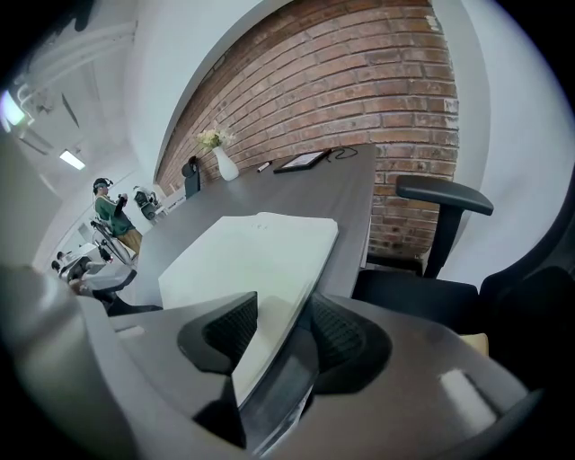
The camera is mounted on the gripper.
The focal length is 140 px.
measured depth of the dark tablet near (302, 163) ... 43.6 cm
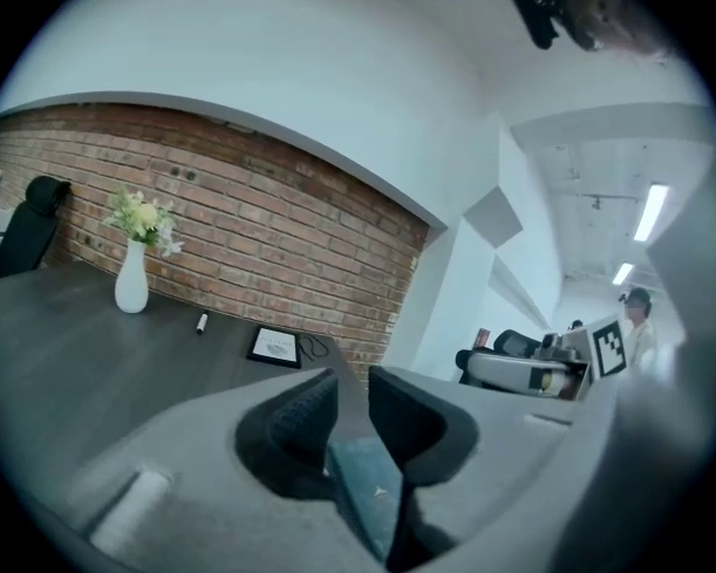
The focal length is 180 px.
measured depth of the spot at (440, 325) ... 80.8 cm
